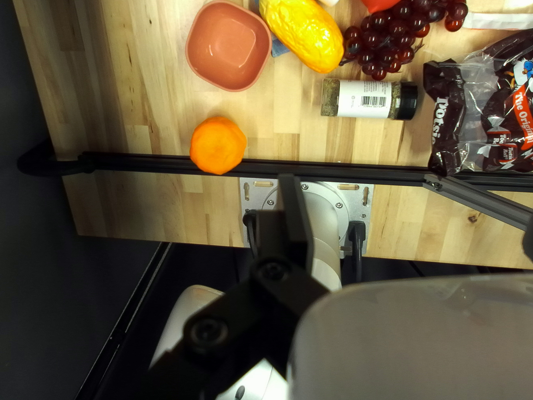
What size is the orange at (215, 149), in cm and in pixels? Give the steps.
Physical size ≈ 7.3 cm
Edge pixels: (208, 172), (226, 118)
Size in pixels = √((226 − 208)² + (172 − 118)²) = 57 px
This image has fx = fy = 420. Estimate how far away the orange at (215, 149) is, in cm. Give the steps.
Distance from the camera = focal length × physical size ÷ size in pixels = 420 × 7.3 ÷ 57 = 53.8 cm
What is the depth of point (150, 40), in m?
0.525
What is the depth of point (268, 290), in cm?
9.7
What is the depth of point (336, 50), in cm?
44.8
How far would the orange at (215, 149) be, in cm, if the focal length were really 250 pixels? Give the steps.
Distance from the camera = focal length × physical size ÷ size in pixels = 250 × 7.3 ÷ 57 = 32.0 cm
